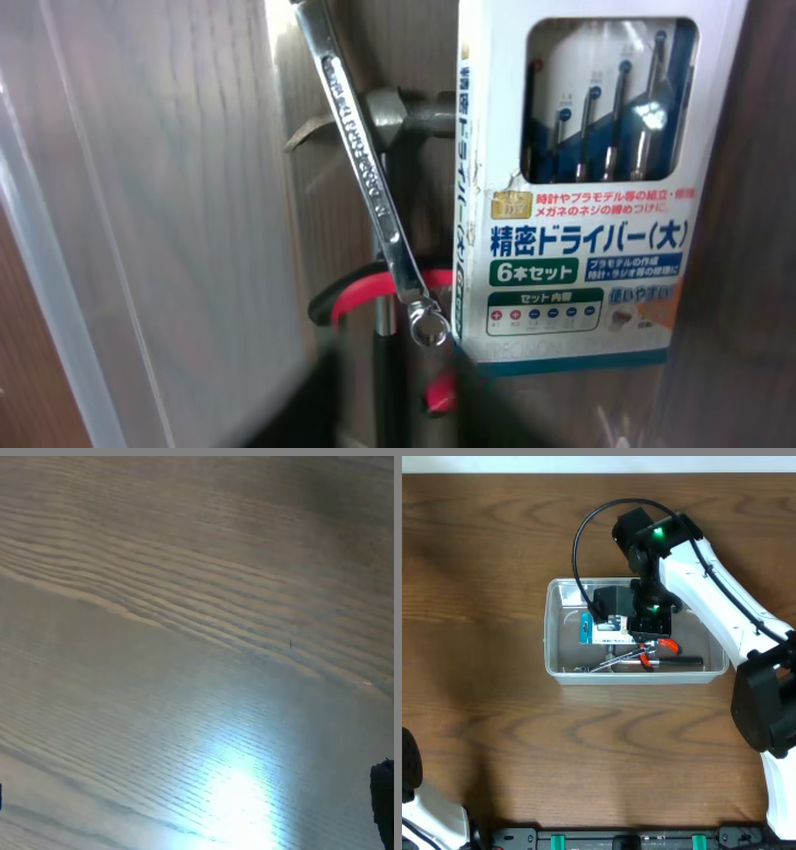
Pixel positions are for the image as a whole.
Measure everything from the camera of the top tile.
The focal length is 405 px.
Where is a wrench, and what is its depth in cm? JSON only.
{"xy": [367, 162], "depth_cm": 14.1}
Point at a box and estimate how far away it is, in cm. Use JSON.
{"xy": [585, 187], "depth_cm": 12.2}
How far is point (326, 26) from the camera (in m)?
0.133
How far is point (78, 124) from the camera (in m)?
0.185
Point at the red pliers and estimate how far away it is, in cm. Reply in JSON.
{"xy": [355, 296], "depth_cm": 15.6}
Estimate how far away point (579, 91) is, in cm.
11.5
